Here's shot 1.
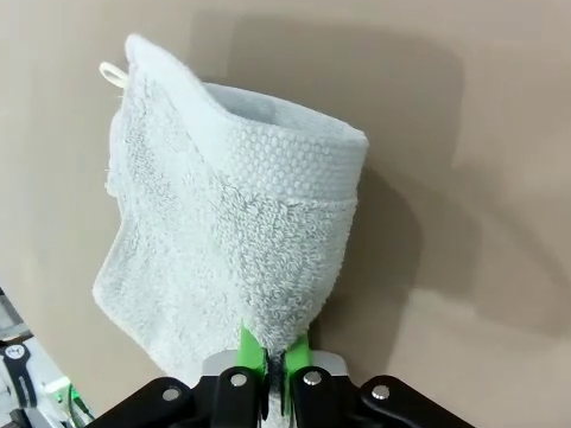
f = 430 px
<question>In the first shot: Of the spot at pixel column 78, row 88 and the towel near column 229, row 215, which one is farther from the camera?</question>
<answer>The spot at pixel column 78, row 88</answer>
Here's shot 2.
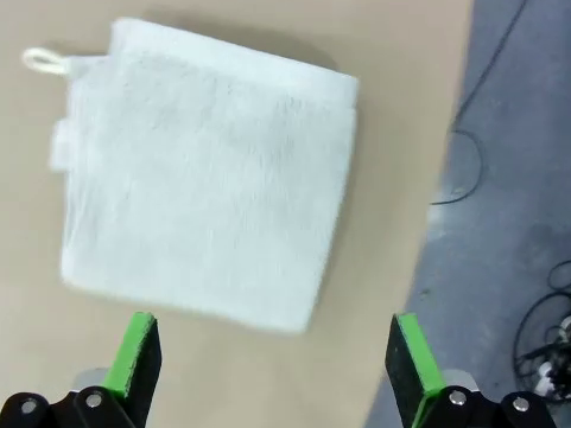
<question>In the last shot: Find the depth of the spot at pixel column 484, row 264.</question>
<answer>123.3 cm</answer>
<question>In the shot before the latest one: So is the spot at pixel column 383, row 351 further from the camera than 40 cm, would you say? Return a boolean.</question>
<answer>False</answer>
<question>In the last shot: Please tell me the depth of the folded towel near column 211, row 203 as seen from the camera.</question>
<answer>25.3 cm</answer>
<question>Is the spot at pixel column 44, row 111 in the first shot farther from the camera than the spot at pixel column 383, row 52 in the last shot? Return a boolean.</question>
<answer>True</answer>
